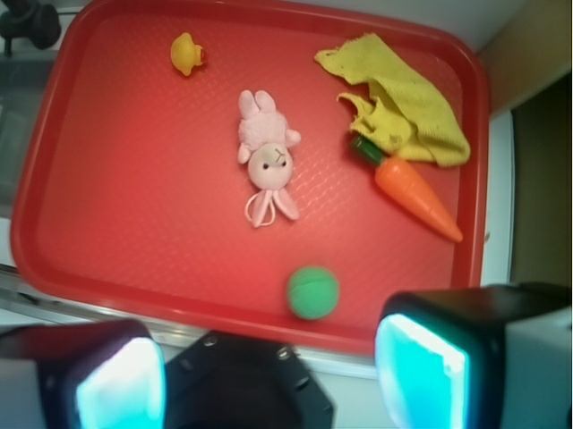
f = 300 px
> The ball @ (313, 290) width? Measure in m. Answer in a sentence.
The width of the ball @ (313, 290) is 0.04 metres.
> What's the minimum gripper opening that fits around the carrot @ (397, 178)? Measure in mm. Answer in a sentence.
Edge to edge, the carrot @ (397, 178) spans 28 millimetres.
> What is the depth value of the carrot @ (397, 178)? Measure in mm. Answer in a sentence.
In camera coordinates, the carrot @ (397, 178) has a depth of 235 millimetres.
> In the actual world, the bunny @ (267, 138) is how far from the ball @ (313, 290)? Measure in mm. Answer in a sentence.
The actual distance between the bunny @ (267, 138) and the ball @ (313, 290) is close to 123 millimetres.
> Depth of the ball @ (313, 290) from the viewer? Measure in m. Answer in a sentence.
The ball @ (313, 290) sits 0.22 metres from the camera.
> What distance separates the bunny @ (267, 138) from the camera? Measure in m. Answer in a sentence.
Measured from the camera, the bunny @ (267, 138) is 0.23 metres away.
